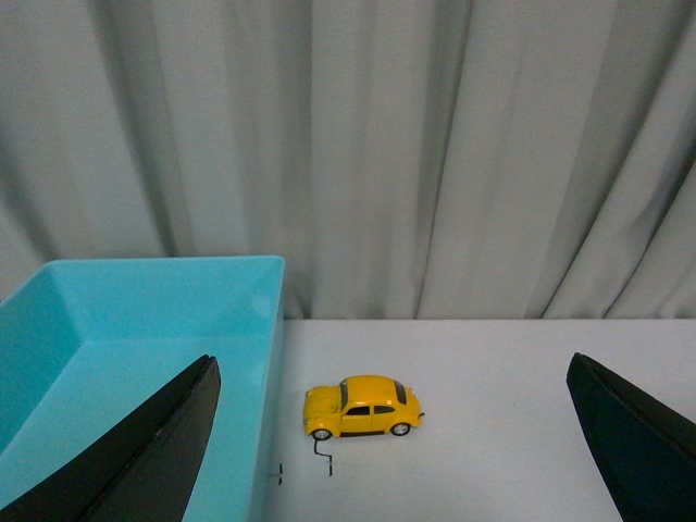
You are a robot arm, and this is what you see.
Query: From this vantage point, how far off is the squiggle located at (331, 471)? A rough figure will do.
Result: roughly 36cm
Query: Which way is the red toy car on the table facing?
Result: The toy car is yellow; it faces left.
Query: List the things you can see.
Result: Toy car, blue container, white tabletop, dark marks, curtains, gripper fingers.
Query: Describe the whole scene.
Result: A small toy car sits on a white surface with a few dark marks near it, beside an open blue container on the left. Pale grey curtains hang behind, and the dark tips of the gripper show at the lower left and right.
